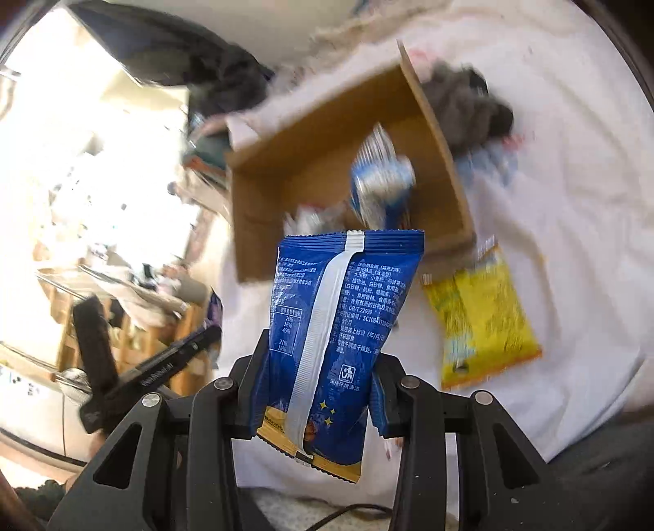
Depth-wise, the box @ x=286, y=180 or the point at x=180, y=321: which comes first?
The box @ x=286, y=180.
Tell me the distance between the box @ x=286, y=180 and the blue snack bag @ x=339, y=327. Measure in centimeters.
Around 36.9 cm.
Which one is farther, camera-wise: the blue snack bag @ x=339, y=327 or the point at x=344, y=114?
The point at x=344, y=114.
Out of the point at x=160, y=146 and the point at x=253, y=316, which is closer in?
The point at x=253, y=316.
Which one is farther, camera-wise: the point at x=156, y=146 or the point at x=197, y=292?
The point at x=156, y=146.
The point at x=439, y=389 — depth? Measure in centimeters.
Around 19.3 cm.
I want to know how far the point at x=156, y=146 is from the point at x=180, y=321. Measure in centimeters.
Around 238.4 cm.
